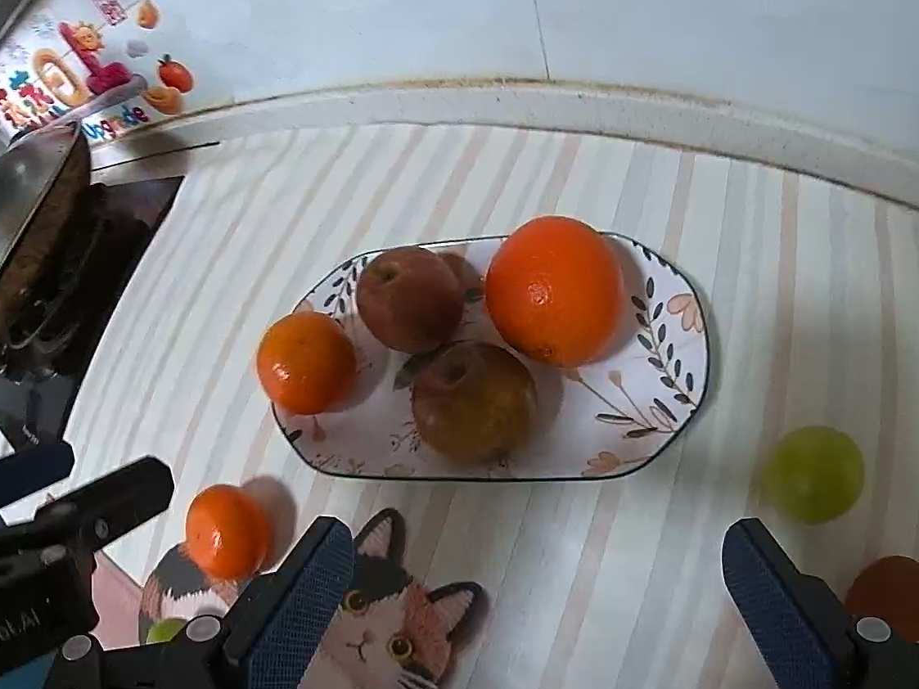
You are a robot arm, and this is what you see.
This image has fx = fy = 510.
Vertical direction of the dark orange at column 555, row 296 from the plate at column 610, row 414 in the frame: up
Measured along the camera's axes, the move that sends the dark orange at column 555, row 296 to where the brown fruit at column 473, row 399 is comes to 3.9 centimeters to the left, 5.0 centimeters down and 0.1 centimeters back.
